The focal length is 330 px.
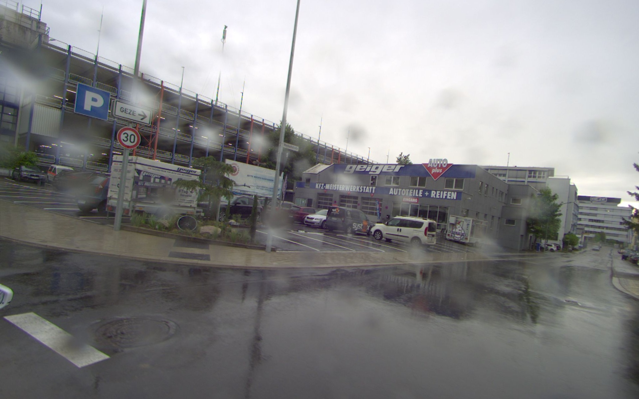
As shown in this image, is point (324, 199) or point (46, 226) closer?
point (46, 226)

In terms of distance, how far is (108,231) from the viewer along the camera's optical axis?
1096cm

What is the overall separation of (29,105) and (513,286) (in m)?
46.9

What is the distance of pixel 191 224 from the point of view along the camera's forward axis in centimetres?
1040

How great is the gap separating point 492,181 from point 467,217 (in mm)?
13386

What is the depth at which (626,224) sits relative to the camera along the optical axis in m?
24.3

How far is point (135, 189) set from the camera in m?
10.4

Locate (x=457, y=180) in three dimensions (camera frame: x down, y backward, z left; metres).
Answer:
(-3.79, -46.24, -19.22)

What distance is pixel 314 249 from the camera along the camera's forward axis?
1234cm

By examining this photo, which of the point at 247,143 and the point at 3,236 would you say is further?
the point at 247,143

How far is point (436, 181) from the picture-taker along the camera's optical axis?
143ft

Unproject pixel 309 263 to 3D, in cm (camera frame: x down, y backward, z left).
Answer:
(151, -946, 33)

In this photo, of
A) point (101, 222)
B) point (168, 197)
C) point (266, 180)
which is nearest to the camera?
point (101, 222)

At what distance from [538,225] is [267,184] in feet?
164

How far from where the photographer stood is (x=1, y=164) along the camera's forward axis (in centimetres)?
3108

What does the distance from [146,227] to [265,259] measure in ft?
12.5

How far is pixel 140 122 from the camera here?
376 inches

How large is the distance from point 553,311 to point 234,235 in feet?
27.5

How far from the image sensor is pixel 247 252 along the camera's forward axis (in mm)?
9452

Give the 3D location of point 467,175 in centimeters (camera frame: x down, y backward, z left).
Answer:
(-395, -4102, -1835)

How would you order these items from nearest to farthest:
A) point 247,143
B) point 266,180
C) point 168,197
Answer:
1. point 168,197
2. point 266,180
3. point 247,143

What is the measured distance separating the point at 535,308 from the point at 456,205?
3229 cm

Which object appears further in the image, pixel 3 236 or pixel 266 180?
pixel 266 180
